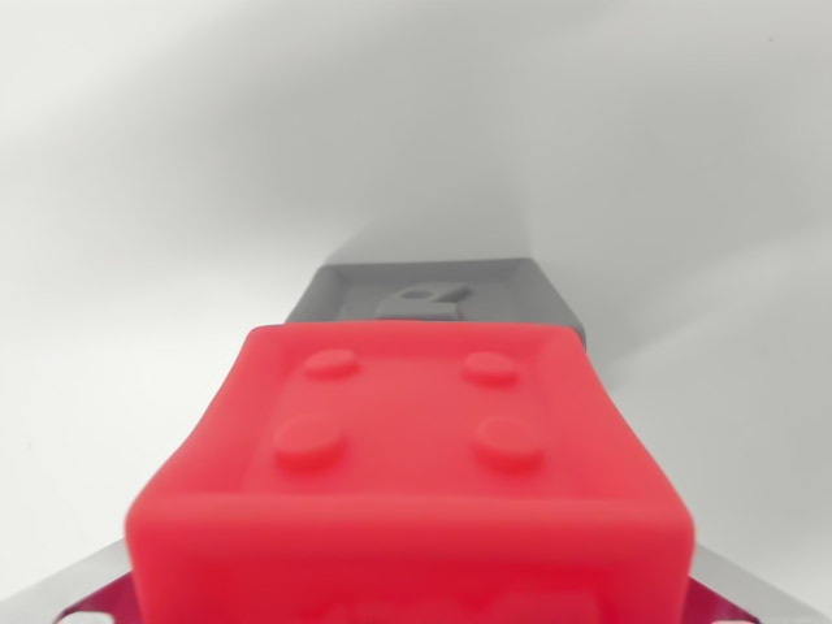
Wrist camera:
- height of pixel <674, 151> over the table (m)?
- around 0.000 m
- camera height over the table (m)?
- around 0.163 m
